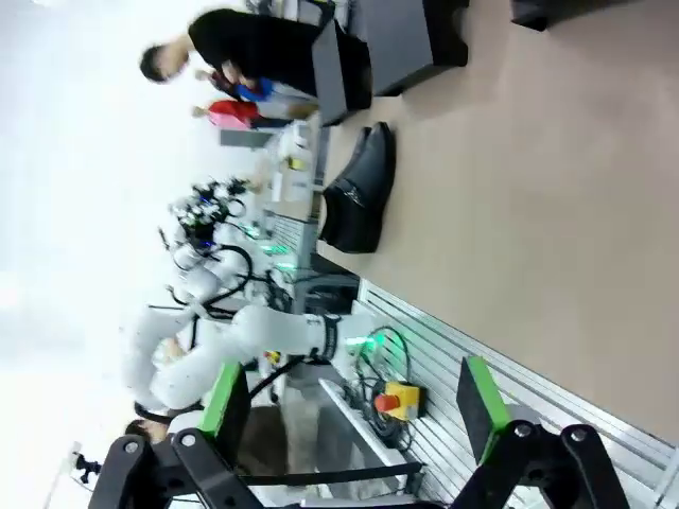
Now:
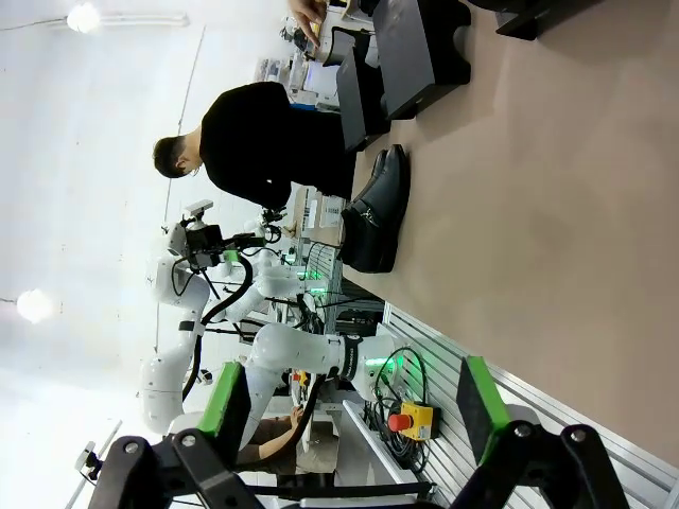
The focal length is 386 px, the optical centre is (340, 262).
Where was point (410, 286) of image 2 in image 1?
[393, 268]
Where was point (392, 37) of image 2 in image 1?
[384, 13]
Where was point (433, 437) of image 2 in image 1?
[419, 416]
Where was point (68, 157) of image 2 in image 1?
[28, 135]
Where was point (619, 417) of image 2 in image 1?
[628, 405]
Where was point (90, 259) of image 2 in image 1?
[52, 239]
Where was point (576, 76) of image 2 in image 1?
[589, 72]
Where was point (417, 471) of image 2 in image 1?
[403, 450]
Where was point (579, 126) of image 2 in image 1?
[592, 122]
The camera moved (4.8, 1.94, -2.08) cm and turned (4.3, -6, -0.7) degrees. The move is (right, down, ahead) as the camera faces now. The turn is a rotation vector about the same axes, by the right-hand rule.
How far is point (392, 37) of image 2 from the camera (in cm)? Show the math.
In image 1: (384, 13)
Lens distortion: too large to triangulate
Estimated depth ≈ 63.2 cm
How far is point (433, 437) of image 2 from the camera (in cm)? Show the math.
In image 1: (419, 416)
Lens distortion: too large to triangulate
Estimated depth ≈ 76.7 cm
